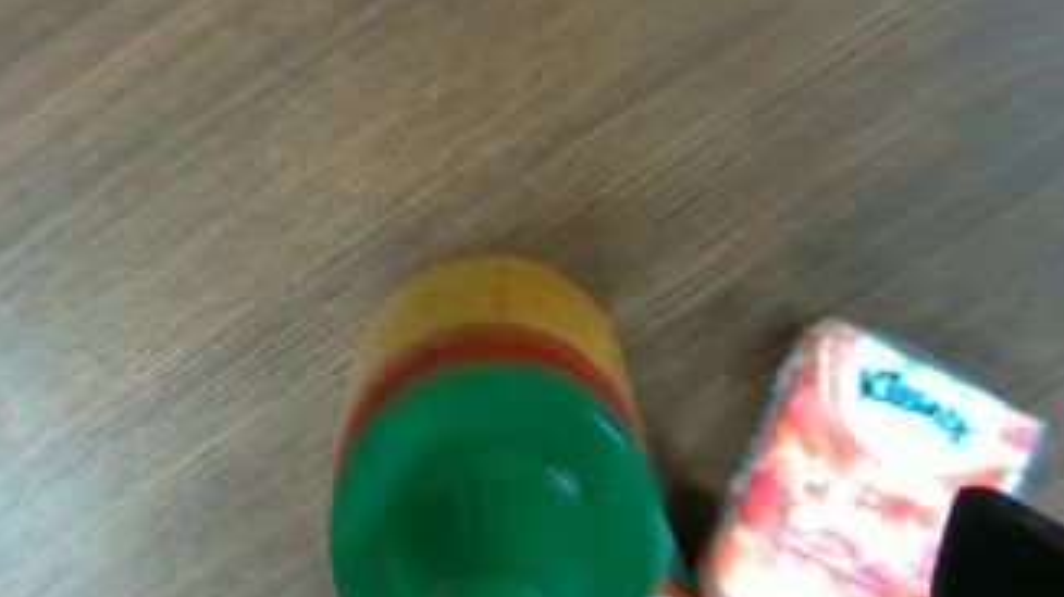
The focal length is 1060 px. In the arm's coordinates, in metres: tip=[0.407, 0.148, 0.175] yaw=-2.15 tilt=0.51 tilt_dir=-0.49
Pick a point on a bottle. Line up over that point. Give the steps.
Bottle: at (497, 526)
Spot straight below the gripper: (439, 468)
Gap right in the image ~ 0.007 m
Gap up in the image ~ -0.006 m
Image right, in the arm's axes = (cos(yaw), sin(yaw)) = (cos(-2.15), sin(-2.15)) = (-0.547, -0.837)
Image up, in the arm's axes = (-sin(yaw), cos(yaw)) = (0.837, -0.547)
Move = gap right * image right + gap up * image up = 0.007 * (-0.547, -0.837) + (-0.006) * (0.837, -0.547) = (-0.009, -0.003) m
Target = tip + move = (0.407, 0.148) + (-0.009, -0.003) = (0.398, 0.145) m
Length of the move = sqrt((-0.009)**2 + (-0.003)**2) = 0.009 m
Lined up before moving (within 0.02 m)? 0.009 < 0.02, so yes
